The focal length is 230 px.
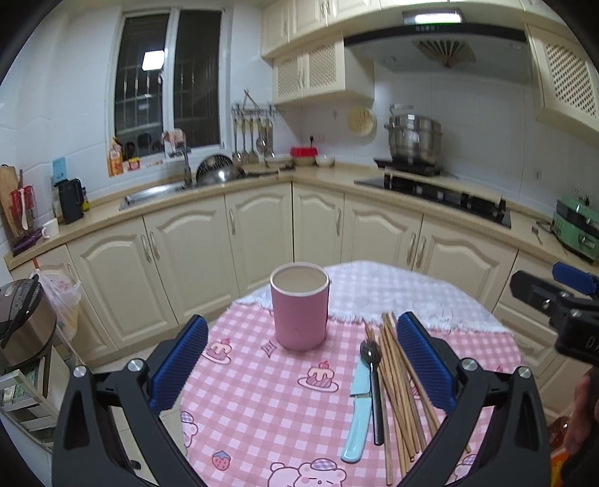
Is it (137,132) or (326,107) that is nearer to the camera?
(137,132)

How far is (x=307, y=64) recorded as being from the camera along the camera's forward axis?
1.22 m

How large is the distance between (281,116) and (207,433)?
6.703ft

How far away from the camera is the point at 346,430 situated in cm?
20.7

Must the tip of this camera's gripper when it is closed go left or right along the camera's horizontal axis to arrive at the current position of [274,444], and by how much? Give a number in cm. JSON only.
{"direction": "left", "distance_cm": 3.1}

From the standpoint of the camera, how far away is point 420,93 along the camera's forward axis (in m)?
1.03

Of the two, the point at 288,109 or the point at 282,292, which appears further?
the point at 288,109

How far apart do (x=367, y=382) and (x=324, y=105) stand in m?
1.93

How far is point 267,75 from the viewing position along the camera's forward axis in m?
1.48

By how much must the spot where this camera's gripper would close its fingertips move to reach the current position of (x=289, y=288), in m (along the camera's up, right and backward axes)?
(-0.022, -0.019, -0.217)

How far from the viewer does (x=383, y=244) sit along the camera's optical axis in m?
0.99

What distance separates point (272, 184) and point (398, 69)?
3.680ft

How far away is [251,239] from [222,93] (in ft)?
3.89

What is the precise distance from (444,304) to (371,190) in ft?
2.17

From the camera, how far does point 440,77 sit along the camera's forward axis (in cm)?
88.6

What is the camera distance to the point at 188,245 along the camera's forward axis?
105.8 cm

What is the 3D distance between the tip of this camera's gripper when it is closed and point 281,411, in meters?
0.20

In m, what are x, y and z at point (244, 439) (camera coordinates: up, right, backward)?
(-0.218, -0.066, -0.195)

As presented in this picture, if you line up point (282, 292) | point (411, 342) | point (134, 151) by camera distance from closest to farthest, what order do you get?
point (411, 342), point (282, 292), point (134, 151)

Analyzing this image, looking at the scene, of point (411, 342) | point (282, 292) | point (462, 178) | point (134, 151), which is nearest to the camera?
point (411, 342)

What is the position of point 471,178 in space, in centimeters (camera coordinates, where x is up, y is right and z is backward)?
(41.7, 97.3, -100.9)

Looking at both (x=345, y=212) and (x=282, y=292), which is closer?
(x=282, y=292)

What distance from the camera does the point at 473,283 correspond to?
0.69 m

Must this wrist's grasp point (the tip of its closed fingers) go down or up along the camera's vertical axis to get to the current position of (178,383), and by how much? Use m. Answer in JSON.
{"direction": "down", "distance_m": 0.019}

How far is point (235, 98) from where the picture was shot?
55.89 inches

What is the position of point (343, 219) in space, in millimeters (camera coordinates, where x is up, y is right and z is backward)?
(156, 209, -1132)

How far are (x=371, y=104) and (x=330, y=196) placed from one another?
32.61 inches
